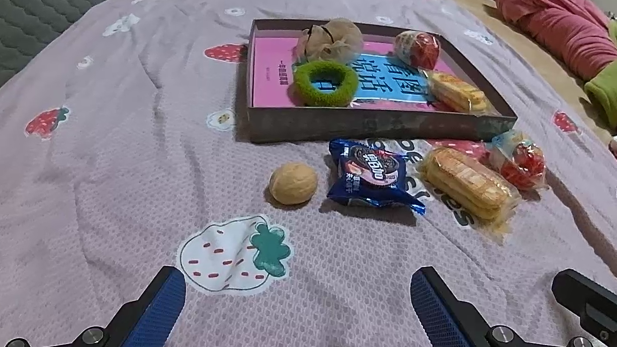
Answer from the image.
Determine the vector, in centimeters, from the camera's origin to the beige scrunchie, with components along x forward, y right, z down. (35.6, 3.8, -18.1)
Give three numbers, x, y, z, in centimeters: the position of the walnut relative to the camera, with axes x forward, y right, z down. (21.7, -0.6, -0.1)
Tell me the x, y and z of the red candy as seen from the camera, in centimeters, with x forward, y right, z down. (36.8, 15.7, -18.1)
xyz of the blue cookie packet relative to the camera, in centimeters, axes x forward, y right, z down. (21.8, 5.0, -0.4)
